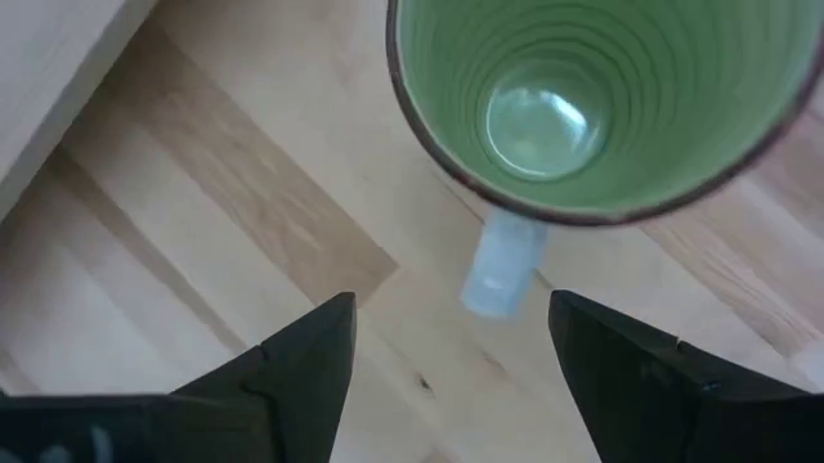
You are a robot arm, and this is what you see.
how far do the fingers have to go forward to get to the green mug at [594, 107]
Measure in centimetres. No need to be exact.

9 cm

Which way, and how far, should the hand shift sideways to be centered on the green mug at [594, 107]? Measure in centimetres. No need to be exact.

7 cm to the right

